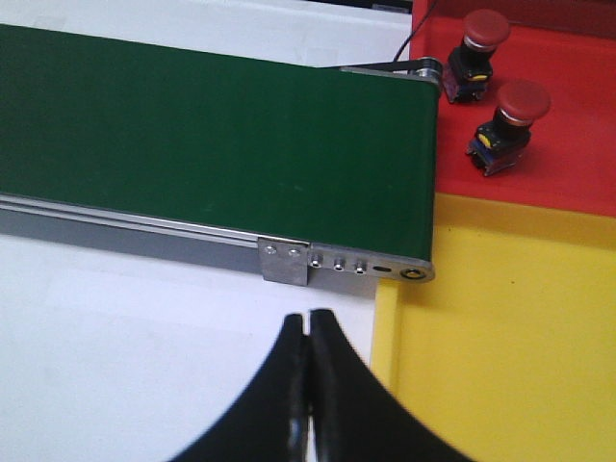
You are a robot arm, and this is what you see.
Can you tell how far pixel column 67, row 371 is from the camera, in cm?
It's about 32.9 centimetres away.
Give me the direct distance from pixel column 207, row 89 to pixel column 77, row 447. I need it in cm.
Best guess: 25.9 centimetres.
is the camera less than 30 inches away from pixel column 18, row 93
Yes.
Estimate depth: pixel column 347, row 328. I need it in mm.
About 346 millimetres.
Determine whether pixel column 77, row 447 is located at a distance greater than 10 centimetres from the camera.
Yes.
